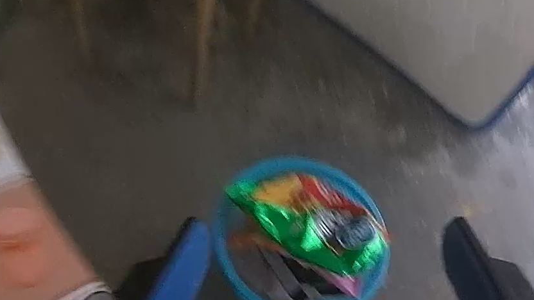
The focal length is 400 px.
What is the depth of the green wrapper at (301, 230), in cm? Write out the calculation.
Actual size: about 18.2 cm
Edges: (250, 216), (384, 253)
Apparent size = sqrt((384 - 250)^2 + (253 - 216)^2) = 139 px
Distance = focal length * actual size / apparent size = 400 * 18.2 / 139 = 52.4 cm
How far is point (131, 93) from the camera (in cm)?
85.1
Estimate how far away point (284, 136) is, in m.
0.91
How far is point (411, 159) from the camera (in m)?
0.98
